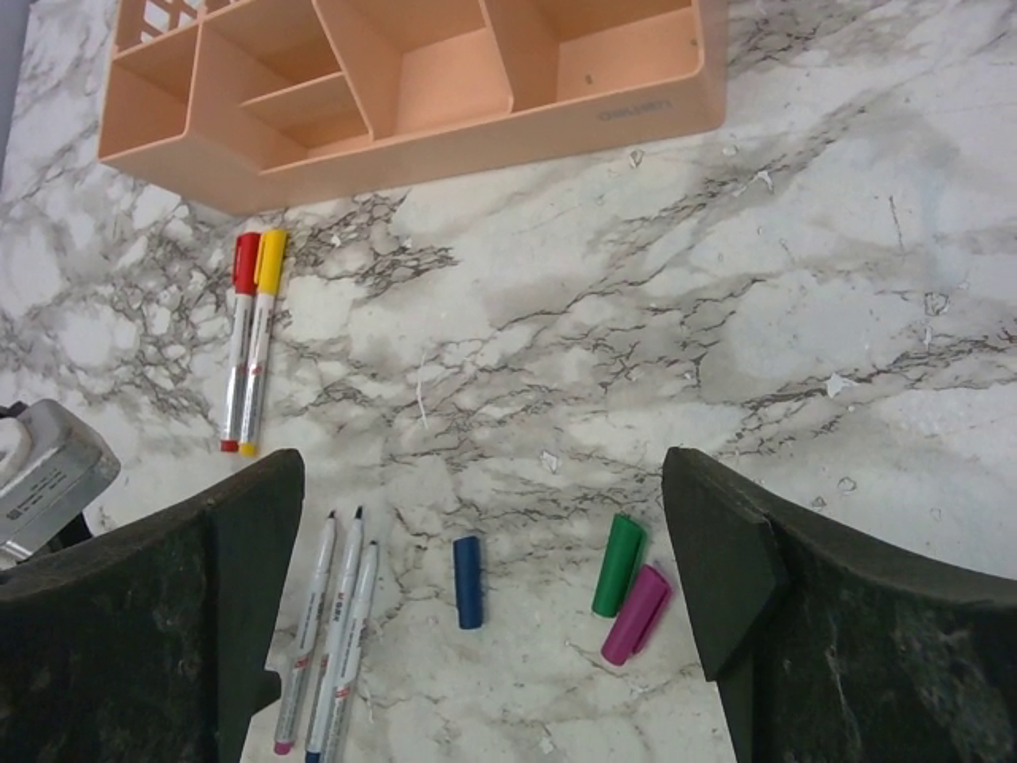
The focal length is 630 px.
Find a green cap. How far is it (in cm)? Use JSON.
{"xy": [623, 552], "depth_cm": 25.6}
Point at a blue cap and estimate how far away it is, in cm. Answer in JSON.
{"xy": [467, 547], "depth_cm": 29.2}
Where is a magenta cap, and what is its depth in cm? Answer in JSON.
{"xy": [644, 604], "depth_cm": 24.9}
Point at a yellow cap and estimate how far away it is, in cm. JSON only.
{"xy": [274, 239], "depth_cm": 38.6}
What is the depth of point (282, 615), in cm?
35.5
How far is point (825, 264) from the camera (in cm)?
24.2
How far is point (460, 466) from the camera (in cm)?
31.0
